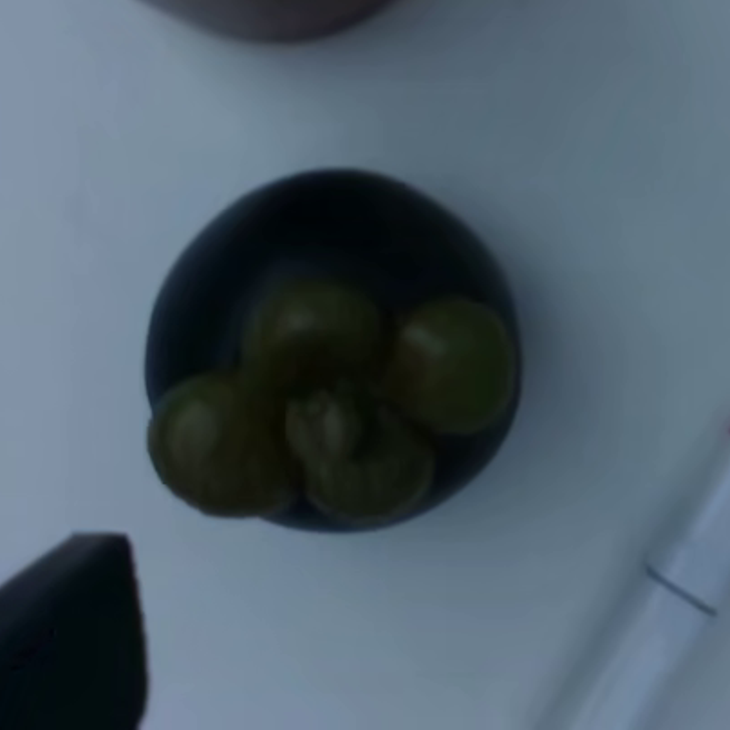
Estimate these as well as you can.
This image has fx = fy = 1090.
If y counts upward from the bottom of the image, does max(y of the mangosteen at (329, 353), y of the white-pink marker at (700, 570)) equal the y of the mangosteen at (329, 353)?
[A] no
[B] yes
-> [B]
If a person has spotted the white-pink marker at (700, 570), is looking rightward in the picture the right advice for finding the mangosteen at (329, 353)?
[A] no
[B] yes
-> [A]
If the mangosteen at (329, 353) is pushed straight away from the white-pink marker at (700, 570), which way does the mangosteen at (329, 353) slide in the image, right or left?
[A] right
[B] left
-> [B]
